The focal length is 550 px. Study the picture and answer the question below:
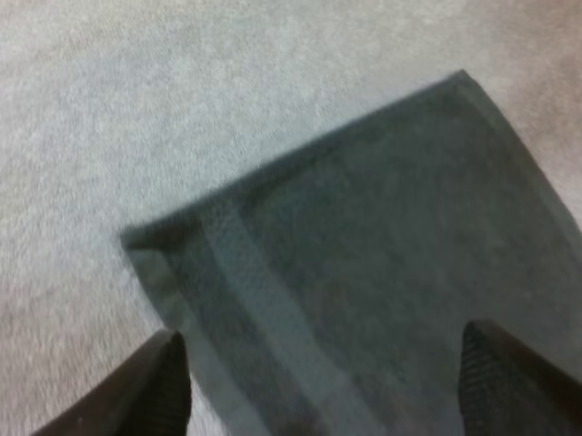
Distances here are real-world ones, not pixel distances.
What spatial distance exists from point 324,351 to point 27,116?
223mm

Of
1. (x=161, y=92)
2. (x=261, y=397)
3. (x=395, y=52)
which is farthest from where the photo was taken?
(x=395, y=52)

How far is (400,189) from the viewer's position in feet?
1.22

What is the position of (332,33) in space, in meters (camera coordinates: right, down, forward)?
(0.021, -0.138, 0.394)

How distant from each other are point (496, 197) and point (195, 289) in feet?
0.71

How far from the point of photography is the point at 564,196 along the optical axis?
1.326 feet

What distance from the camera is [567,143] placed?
419mm

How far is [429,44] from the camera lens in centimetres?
41.2

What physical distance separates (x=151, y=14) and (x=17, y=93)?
9.8 centimetres

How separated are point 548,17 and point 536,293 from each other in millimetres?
230

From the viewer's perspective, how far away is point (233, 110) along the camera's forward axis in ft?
1.18

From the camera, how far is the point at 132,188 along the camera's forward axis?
0.33 meters

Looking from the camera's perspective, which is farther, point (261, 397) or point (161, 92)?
point (161, 92)

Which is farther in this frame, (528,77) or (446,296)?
(528,77)

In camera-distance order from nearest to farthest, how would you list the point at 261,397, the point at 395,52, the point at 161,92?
the point at 261,397 → the point at 161,92 → the point at 395,52

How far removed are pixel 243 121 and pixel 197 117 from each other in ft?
0.10

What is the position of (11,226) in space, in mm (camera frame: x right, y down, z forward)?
(-162, 0, 309)

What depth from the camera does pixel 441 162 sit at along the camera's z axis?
386mm

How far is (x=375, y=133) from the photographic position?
380mm

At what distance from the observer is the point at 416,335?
0.35 m

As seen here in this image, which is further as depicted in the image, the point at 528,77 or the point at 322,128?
the point at 528,77

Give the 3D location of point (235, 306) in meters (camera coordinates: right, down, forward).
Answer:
(-0.040, 0.047, 0.327)
